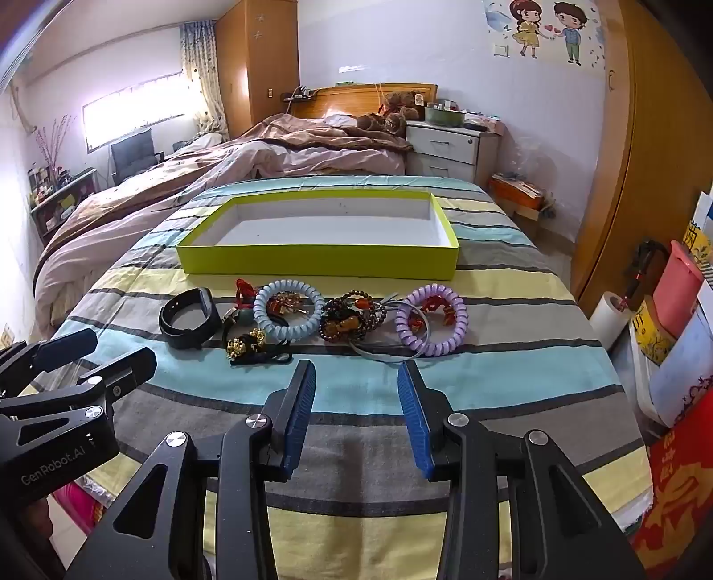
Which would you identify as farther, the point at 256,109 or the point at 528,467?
the point at 256,109

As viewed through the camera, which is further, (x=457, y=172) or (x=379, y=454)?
(x=457, y=172)

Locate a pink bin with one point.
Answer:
[680, 281]

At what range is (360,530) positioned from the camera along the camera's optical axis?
0.092 metres

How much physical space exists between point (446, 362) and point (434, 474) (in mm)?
113

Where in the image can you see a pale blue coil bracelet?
(289, 312)

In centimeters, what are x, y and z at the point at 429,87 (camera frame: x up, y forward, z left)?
(133.7, 130.3, -47.3)

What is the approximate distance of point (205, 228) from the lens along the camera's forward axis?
0.294 m

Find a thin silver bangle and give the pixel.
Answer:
[388, 353]

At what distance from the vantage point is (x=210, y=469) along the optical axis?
0.062 m

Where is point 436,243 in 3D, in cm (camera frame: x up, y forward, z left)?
(6.1, 28.8, -9.0)

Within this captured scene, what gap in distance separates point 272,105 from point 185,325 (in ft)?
8.612

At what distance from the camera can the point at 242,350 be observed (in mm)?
170

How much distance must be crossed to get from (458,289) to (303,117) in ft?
8.362

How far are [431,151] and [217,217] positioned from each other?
3.988ft

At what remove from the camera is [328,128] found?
4.428 ft

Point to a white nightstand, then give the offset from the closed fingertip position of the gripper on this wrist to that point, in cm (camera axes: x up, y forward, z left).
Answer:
[450, 147], offset (76.3, 98.5, -46.1)

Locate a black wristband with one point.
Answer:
(189,324)

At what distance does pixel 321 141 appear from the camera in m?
1.091

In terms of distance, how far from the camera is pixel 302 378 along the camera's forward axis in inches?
4.09

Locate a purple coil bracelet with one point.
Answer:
[432,319]

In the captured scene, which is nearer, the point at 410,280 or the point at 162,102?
the point at 410,280

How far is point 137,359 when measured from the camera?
0.359 feet
